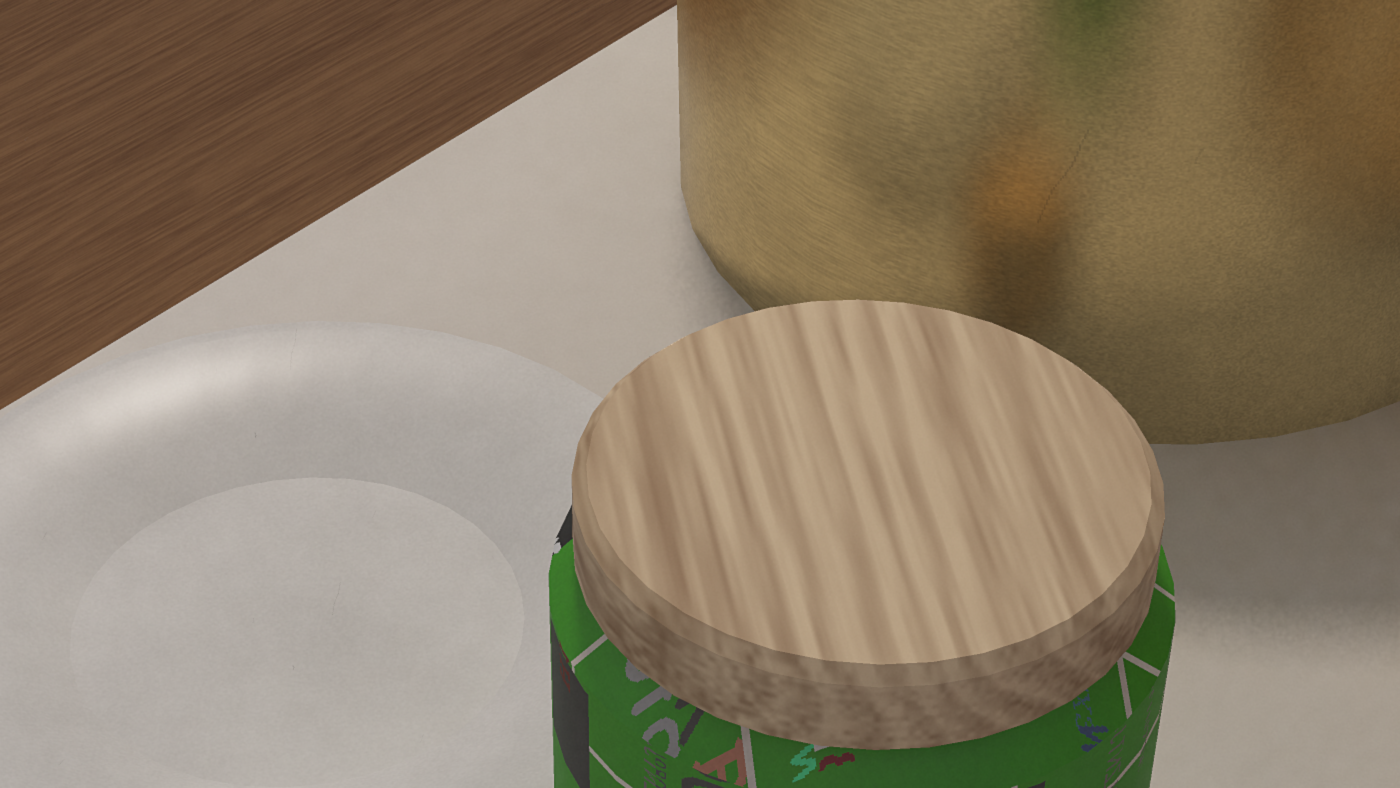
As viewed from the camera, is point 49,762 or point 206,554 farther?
point 206,554

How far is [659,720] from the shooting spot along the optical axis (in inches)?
14.91

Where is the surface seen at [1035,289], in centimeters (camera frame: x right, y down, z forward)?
(6.5, -2.0, 56.6)

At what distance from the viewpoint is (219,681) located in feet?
1.719

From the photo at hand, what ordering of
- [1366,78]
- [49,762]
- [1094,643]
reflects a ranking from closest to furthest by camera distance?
[1094,643], [49,762], [1366,78]

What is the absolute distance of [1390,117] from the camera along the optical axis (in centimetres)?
54.3

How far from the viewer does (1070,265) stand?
56.0cm

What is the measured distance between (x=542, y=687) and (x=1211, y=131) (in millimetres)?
160

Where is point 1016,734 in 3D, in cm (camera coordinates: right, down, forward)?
(4.1, 4.4, 37.4)

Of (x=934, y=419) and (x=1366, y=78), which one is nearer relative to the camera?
(x=934, y=419)

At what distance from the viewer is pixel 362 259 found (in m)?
0.632

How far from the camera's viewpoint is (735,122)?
59.7 centimetres

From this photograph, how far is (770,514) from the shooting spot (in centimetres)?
38.4

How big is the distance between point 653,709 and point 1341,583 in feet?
0.712

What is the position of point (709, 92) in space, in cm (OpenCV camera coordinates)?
(0.2, -6.3, 60.6)

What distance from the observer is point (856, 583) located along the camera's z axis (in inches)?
14.70

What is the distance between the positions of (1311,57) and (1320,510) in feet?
0.310

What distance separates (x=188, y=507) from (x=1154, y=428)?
19.2cm

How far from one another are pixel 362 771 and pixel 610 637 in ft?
0.449

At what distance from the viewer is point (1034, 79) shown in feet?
1.759

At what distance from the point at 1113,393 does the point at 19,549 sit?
0.214 metres

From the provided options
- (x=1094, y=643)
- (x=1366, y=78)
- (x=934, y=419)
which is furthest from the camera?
(x=1366, y=78)
